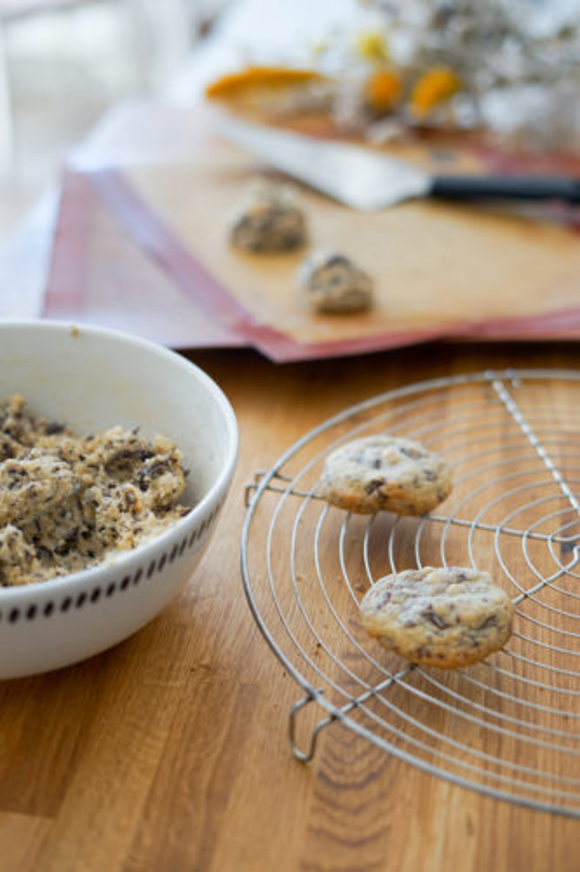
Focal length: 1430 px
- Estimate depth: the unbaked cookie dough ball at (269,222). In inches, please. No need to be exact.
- 31 inches.
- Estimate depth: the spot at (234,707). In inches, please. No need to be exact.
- 21 inches.
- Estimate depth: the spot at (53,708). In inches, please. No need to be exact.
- 21 inches.
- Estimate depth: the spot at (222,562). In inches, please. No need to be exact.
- 23 inches.
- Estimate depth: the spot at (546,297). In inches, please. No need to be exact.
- 30 inches.
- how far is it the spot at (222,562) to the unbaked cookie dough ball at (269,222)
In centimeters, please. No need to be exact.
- 27 centimeters.
